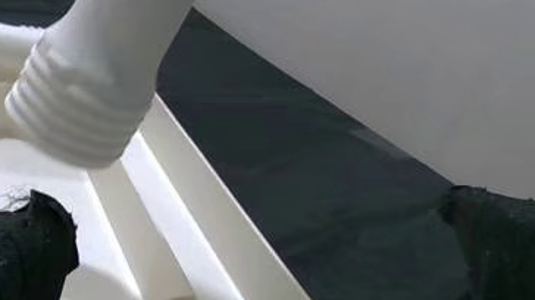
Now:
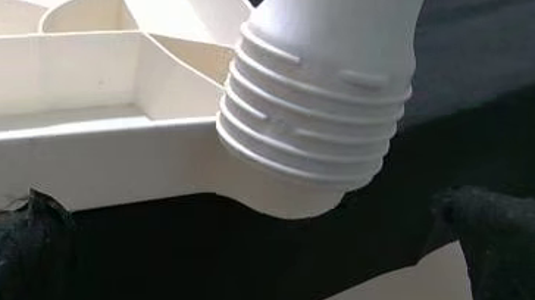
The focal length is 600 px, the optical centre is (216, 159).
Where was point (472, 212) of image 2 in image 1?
on the gripper
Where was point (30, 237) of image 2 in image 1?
on the gripper
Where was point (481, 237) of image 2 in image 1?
on the gripper
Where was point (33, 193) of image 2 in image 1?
on the gripper
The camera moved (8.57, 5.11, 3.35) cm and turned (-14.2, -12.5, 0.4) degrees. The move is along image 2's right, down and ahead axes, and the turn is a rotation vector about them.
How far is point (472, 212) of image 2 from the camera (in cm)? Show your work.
Match in image 1: it moves with the camera, so can't triangulate
Estimated depth: about 9.8 cm
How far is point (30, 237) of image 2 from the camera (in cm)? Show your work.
Match in image 1: it moves with the camera, so can't triangulate
Estimated depth: about 8.4 cm
